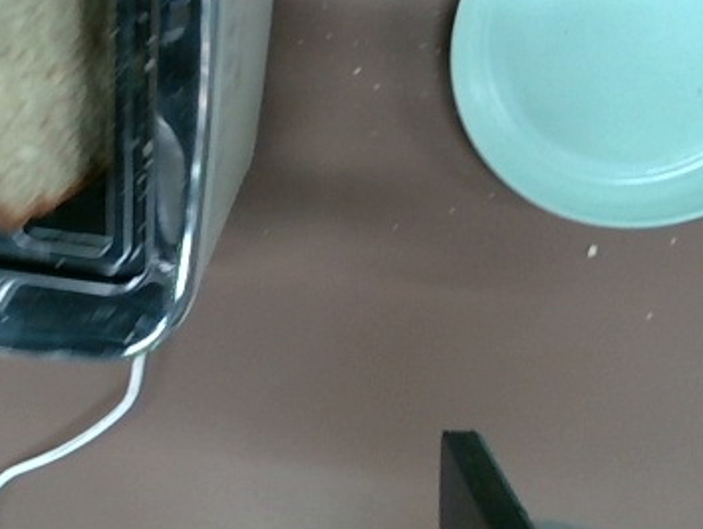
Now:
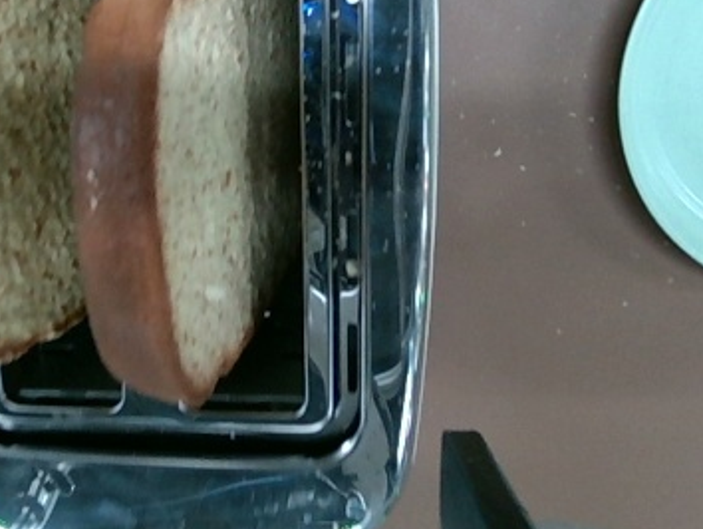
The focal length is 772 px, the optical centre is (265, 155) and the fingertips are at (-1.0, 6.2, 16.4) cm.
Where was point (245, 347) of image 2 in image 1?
[69, 197]
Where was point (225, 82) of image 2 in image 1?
out of view
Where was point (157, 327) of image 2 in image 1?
out of view
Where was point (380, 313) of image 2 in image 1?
[165, 181]
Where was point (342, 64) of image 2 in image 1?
out of view
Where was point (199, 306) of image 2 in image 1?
[14, 161]
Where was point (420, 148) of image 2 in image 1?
[198, 62]
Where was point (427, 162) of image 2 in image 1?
[207, 73]
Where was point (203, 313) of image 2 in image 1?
[17, 166]
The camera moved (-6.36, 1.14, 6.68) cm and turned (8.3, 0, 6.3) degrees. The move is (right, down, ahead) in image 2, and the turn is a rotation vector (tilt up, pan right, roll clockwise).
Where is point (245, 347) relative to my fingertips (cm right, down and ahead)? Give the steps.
Match in image 1: (69, 197)
Lens distortion: small
With the camera's turn undone = (69, 197) rotated by (-8.3, 0, -6.3) degrees = (77, 333)
Shift in x = 77 - 245 = -168 px
Pixels from centre = 77 - 265 = -188 px
Depth = (focal length * move right - pixels from centre * move ahead) / shift = (772 * (-6.36) - (-188) * 6.68) / (-168) = (-4909.92 - (-1255.84)) / (-168) = -3654.08 / (-168) = 21.8 cm
Right of the camera = (x - centre x) * depth / focal length = (245 - 265) * 21.8 / 772 = -0.6 cm
Down from the camera = (y - centre y) * depth / focal length = (347 - 155) * 21.8 / 772 = 5.4 cm
Offset = (right, down, depth) - fingertips = (-0.6, 5.4, 21.8) - (-1.0, 6.2, 16.4) = (0.4, -0.8, 5.4) cm
Between the fingers? no
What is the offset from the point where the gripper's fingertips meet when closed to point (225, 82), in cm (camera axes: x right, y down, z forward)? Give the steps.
Match in image 1: out of view, so can't triangulate
Depth by eye ~ 18.7 cm
Right of the camera = (x - centre x) * depth / focal length = (225 - 265) * 18.7 / 772 = -1.0 cm
Down from the camera = (y - centre y) * depth / focal length = (82 - 155) * 18.7 / 772 = -1.8 cm
Offset = (right, down, depth) - fingertips = (-1.0, -1.8, 18.7) - (-1.0, 6.2, 16.4) = (0.0, -8.0, 2.3) cm
Between the fingers? no
